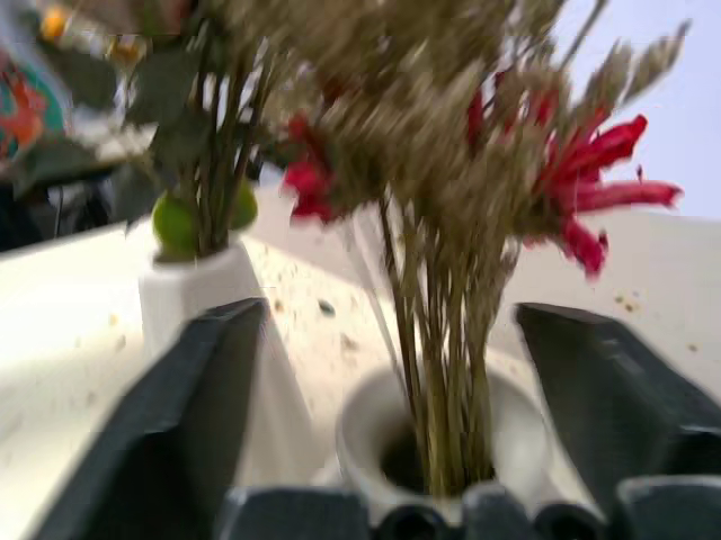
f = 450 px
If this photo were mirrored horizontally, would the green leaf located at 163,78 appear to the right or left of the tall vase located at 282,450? right
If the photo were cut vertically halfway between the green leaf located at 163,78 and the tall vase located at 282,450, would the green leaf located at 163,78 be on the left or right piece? left
